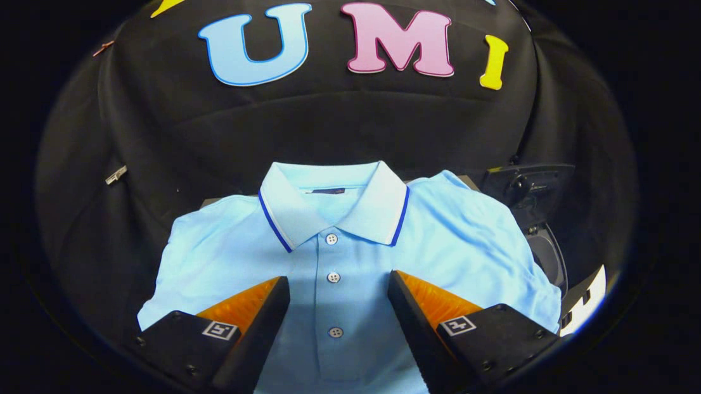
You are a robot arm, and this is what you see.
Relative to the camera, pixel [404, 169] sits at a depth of 78.6 cm.
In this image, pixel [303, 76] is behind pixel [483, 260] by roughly 33.1 cm.
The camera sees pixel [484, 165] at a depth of 85.2 cm.
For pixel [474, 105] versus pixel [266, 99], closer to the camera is pixel [266, 99].
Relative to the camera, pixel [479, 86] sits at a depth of 56.9 cm.
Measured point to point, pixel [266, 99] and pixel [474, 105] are 74.3 cm apart.
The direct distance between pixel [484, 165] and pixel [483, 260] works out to 91.4 cm.
